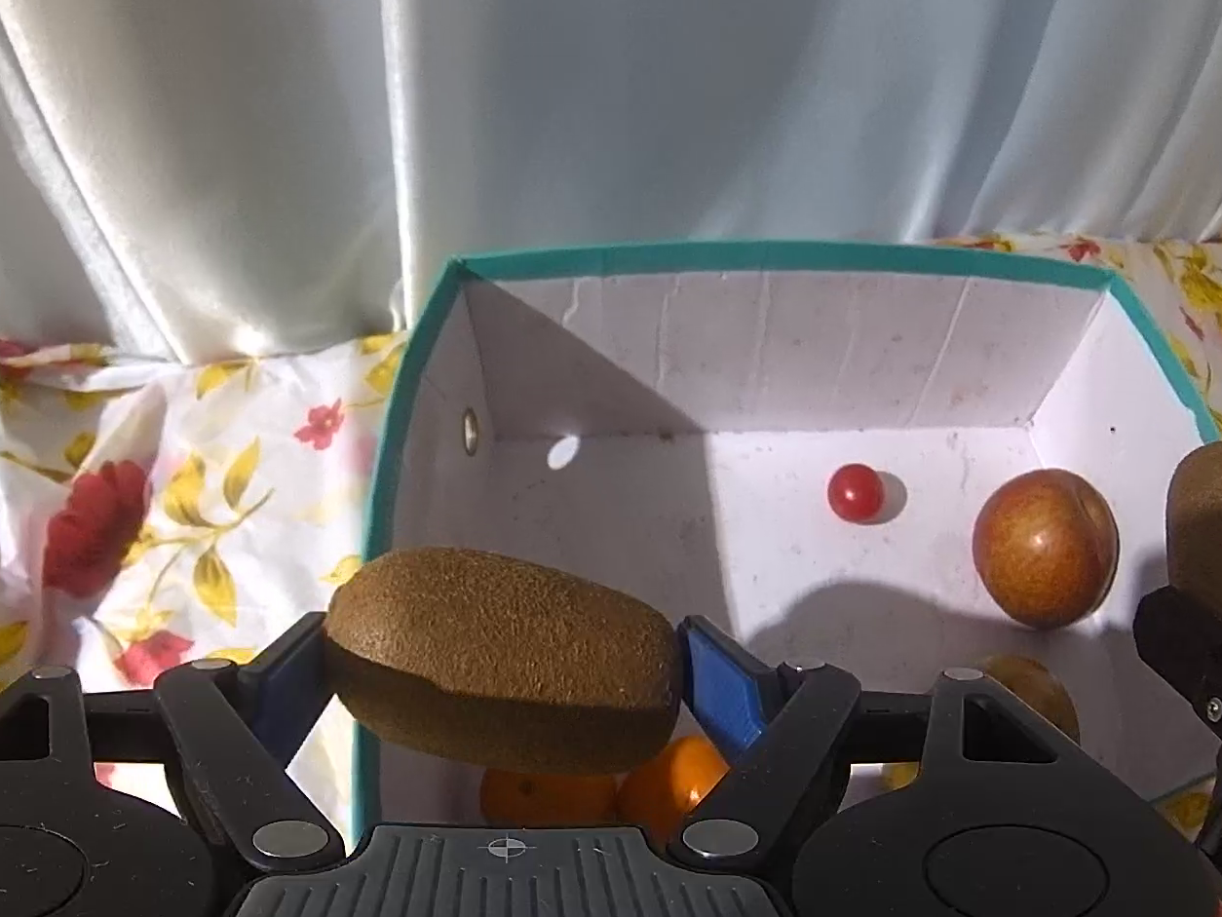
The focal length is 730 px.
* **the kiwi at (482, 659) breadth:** 0.039 m.
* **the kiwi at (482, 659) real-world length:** 0.066 m.
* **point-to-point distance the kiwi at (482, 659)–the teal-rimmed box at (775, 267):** 0.195 m.
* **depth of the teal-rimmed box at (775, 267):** 0.251 m.
